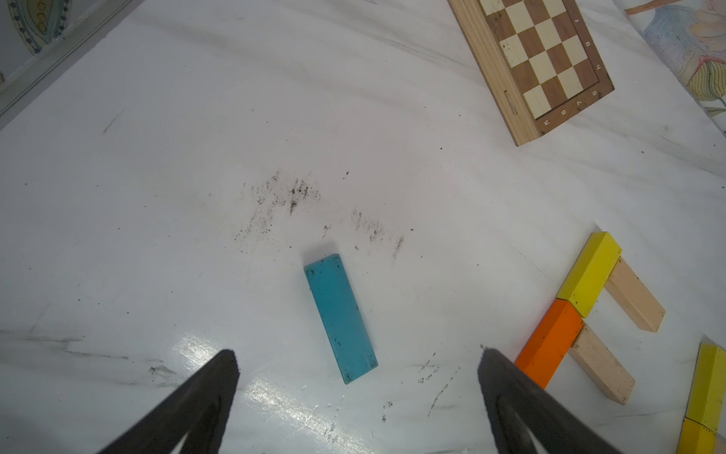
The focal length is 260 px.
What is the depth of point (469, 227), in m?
0.250
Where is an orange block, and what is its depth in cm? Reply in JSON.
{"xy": [553, 338], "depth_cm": 24.6}
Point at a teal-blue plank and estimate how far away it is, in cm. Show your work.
Location: (326, 275)
Edge pixels: (320, 260), (362, 375)
Size in the image = √((362 - 320)² + (375 - 260)²) = 122 px
Physical size ≈ 8.9 cm
Distance = focal length × physical size / size in the image = 260 × 8.9 / 122 = 19.0 cm
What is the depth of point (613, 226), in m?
0.299
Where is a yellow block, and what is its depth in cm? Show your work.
Location: (598, 257)
Edge pixels: (572, 304), (611, 235)
Size in the image = √((611 - 572)² + (304 - 235)²) = 79 px
Physical size ≈ 8.7 cm
Distance = focal length × physical size / size in the image = 260 × 8.7 / 79 = 28.6 cm
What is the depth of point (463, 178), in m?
0.252
